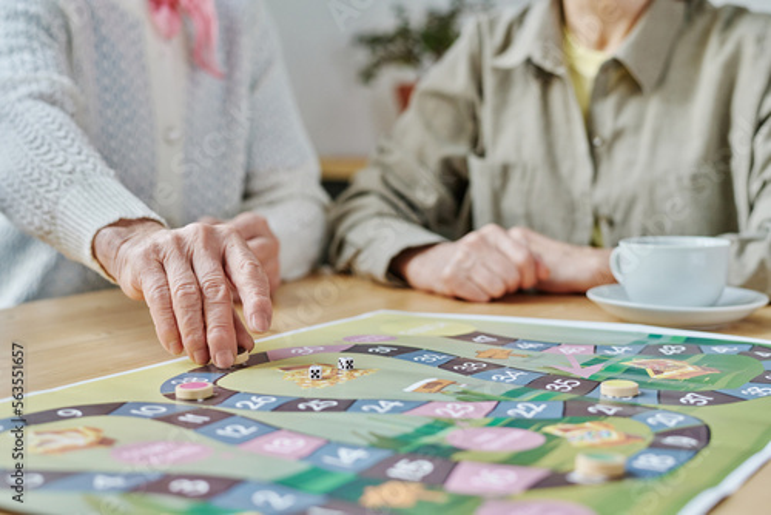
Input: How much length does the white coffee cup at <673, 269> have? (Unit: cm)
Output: Somewhere around 10.8 centimetres.
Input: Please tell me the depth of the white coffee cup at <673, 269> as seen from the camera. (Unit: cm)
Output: It's 117.9 centimetres away.
